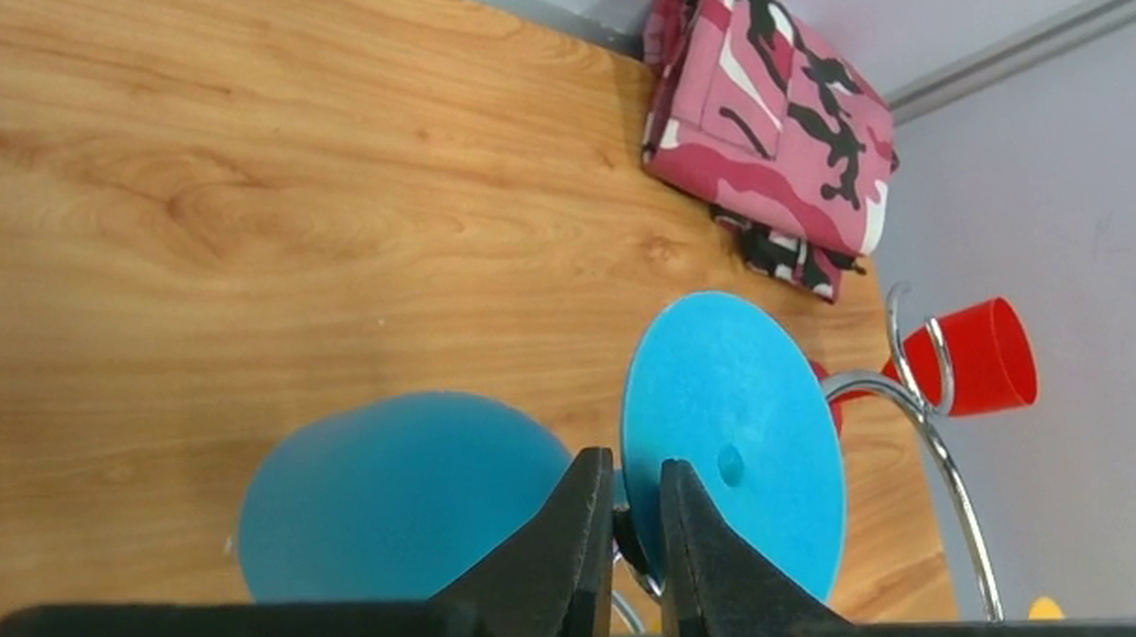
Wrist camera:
Prompt: Suppose a fan blew on the red cup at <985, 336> from the side that faces the centre of the picture. Which way would it get pushed, right or left?
Response: right

Prompt: Suppose the pink camouflage cloth at <771, 126> gets nudged to the left in the picture; would it end up more centred?
Response: yes

Prompt: Suppose a robot must pull the pink camouflage cloth at <771, 126>, not push it, so it lines up with the image centre. Which side of the pink camouflage cloth at <771, 126> should the gripper hold, right or left?
Response: left

Prompt: Is there more horizontal room between the red cup and the right edge of the photo than between it and the left edge?
Response: no

